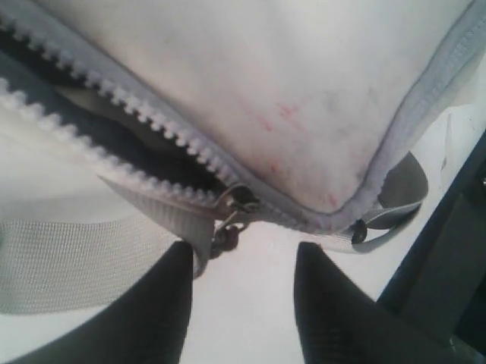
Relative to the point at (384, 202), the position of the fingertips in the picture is lower.
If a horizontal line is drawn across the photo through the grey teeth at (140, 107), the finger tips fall below it.
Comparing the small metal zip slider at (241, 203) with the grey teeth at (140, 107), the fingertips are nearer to the small metal zip slider.
